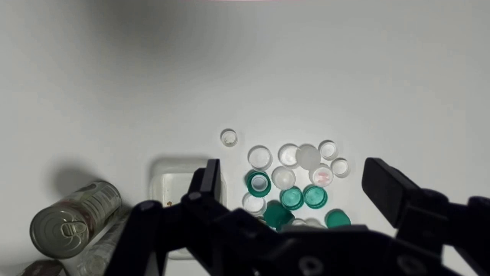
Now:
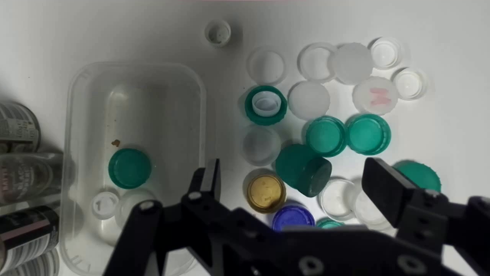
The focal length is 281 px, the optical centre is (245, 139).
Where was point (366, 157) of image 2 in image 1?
[314, 208]
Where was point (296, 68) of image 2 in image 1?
[277, 158]
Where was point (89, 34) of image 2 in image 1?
[147, 137]
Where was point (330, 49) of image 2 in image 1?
[297, 147]
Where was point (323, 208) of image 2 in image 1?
hidden
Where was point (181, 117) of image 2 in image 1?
hidden
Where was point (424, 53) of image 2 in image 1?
[351, 149]
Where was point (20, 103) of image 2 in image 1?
[106, 181]
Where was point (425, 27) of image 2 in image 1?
[352, 133]
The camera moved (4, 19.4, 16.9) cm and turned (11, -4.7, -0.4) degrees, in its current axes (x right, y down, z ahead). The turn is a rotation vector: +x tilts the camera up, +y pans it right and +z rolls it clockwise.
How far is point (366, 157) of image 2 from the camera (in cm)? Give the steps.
Match in image 1: (314, 208)
Lens distortion: small
Without the rotation = (314, 208) rotated by (-11, 4.7, 0.4) degrees = (344, 272)
Shift in y = 272 − 157 = 115 px
Pixels from centre = 272 − 139 = 133 px
Depth = (focal length × move down − pixels from centre × move ahead) ÷ shift = (281 × 19.4 − 133 × 16.9) ÷ 115 = (5451.4 − 2247.7) ÷ 115 = 3203.7 ÷ 115 = 27.9 cm
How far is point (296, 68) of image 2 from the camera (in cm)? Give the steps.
Match in image 1: (277, 158)
Lens distortion: small
Without the rotation = (277, 158) rotated by (-11, 4.7, 0.4) degrees = (302, 215)
Shift in y = 215 − 68 = 147 px
Pixels from centre = 215 − 139 = 76 px
Depth = (focal length × move down − pixels from centre × move ahead) ÷ shift = (281 × 19.4 − 76 × 16.9) ÷ 147 = (5451.4 − 1284.4) ÷ 147 = 4167 ÷ 147 = 28.3 cm
